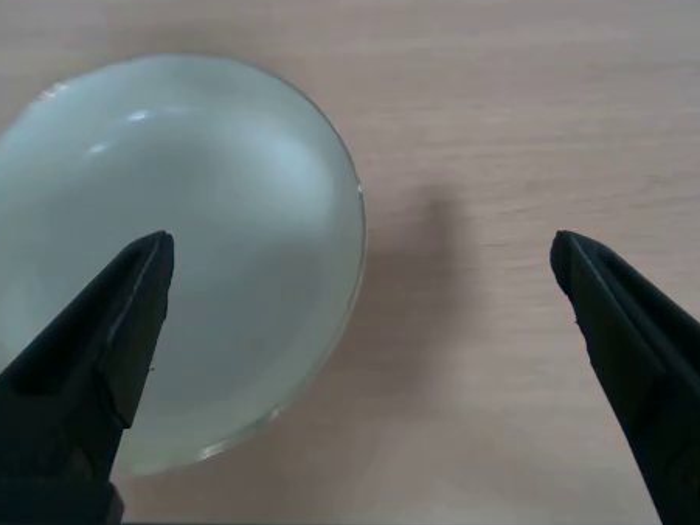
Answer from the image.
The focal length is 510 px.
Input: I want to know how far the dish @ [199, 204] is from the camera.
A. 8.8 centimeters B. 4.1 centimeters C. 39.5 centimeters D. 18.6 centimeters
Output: D. 18.6 centimeters
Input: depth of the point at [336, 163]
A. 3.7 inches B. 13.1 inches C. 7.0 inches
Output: C. 7.0 inches
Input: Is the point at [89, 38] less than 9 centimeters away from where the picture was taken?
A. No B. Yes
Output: A. No
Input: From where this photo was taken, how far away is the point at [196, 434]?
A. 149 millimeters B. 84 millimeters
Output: A. 149 millimeters
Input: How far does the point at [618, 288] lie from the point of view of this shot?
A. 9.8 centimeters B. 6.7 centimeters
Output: A. 9.8 centimeters
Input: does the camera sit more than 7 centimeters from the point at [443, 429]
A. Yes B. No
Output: A. Yes
